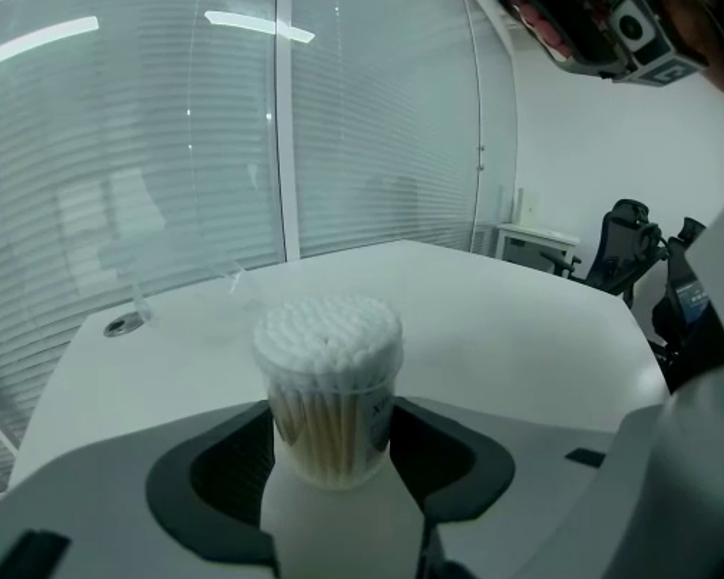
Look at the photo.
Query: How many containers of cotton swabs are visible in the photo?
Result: There is one container of cotton swabs.
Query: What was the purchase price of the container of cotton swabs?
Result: The photo cannot show that.
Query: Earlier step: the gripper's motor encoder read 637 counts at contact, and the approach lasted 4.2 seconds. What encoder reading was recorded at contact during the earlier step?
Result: 637 counts
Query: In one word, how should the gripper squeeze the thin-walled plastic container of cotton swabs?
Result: Gently
Query: Relative to the camera, is pixel 469,162 farther off than pixel 515,209? Yes or no?
Result: No.
Query: what is distance of the lidless cotton swab tub at 327,390 to the camera
[cm] Digits only.
Result: 5.5
Query: Please give distance of pixel 264,300 from the lidless cotton swab tub at 327,390. [cm] Digits only.
Result: 24.0
